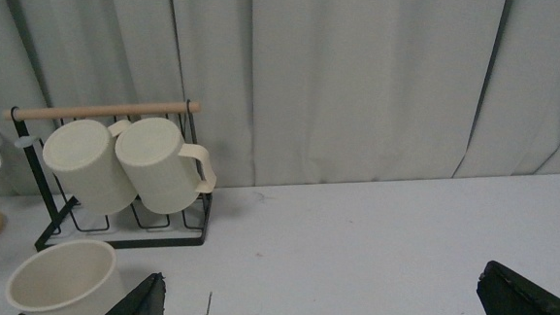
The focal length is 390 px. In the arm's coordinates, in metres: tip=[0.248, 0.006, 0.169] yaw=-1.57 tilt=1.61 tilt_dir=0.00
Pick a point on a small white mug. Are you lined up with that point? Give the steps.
Small white mug: pixel (79, 150)
Spot straight below the gripper: below the image
Gap right in the image: about -0.228 m
Gap up in the image: about 0.319 m
Image right, in the arm's axes = (cos(yaw), sin(yaw)) = (cos(-1.57), sin(-1.57)) = (0.001, -1.000)
Image up, in the arm's axes = (-sin(yaw), cos(yaw)) = (1.000, 0.001)
Move = gap right * image right + gap up * image up = -0.228 * (0.001, -1.000) + 0.319 * (1.000, 0.001) = (0.319, 0.228) m
Target = tip + move = (0.248, 0.006) + (0.319, 0.228) = (0.567, 0.234) m
Length of the move = sqrt(0.319^2 + 0.228^2) = 0.392 m
Lined up (within 0.02 m)? 0.392 >= 0.02, so no
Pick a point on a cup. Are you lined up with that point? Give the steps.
Cup: pixel (68, 285)
Spot straight below the gripper: below the image
Gap right in the image: about -0.232 m
Gap up in the image: about 0.233 m
Image right, in the arm's axes = (cos(yaw), sin(yaw)) = (cos(-1.57), sin(-1.57)) = (0.001, -1.000)
Image up, in the arm's axes = (-sin(yaw), cos(yaw)) = (1.000, 0.001)
Move = gap right * image right + gap up * image up = -0.232 * (0.001, -1.000) + 0.233 * (1.000, 0.001) = (0.233, 0.232) m
Target = tip + move = (0.248, 0.006) + (0.233, 0.232) = (0.481, 0.238) m
Length of the move = sqrt(0.233^2 + 0.232^2) = 0.329 m
Lined up (within 0.02 m)? 0.329 >= 0.02, so no
